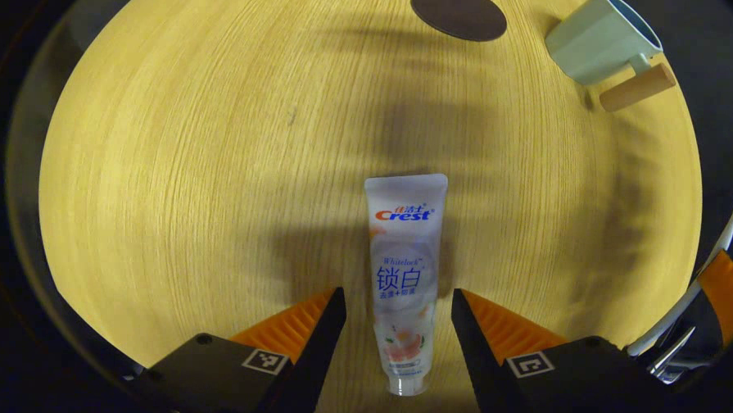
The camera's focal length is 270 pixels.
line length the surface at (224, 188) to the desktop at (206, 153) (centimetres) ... 3.3
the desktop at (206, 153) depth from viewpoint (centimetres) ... 16.2
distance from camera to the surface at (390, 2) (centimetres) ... 16.7
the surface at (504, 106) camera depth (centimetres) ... 17.4
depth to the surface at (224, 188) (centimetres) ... 16.4
